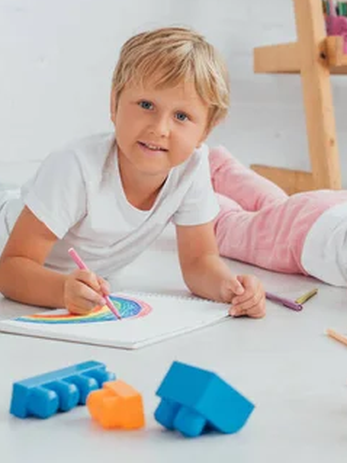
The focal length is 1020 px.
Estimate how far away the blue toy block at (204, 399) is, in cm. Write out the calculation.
Opposite edges: (158, 387), (245, 423)
Actual size across the line of sight ≈ 6.9 cm
Size in pixels = √((245 - 158)² + (423 - 387)²) = 94 px
Distance = focal length × actual size / size in pixels = 1020 × 6.9 / 94 = 74.9 cm
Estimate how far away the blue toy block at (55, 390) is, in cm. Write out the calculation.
Opposite edges: (10, 407), (114, 376)
Actual size across the line of sight ≈ 8.6 cm
Size in pixels = √((114 - 10)² + (407 - 376)²) = 109 px
Distance = focal length × actual size / size in pixels = 1020 × 8.6 / 109 = 80.5 cm
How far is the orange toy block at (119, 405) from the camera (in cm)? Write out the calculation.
Opposite edges: (86, 405), (143, 405)
Actual size across the line of sight ≈ 4.3 cm
Size in pixels = 143 - 86 = 57 px
Distance = focal length × actual size / size in pixels = 1020 × 4.3 / 57 = 76.9 cm
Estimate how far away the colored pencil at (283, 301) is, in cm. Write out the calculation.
Opposite edges: (265, 296), (302, 308)
Actual size across the line of sight ≈ 5.0 cm
Size in pixels = √((302 - 265)² + (308 - 296)²) = 39 px
Distance = focal length × actual size / size in pixels = 1020 × 5.0 / 39 = 130.8 cm
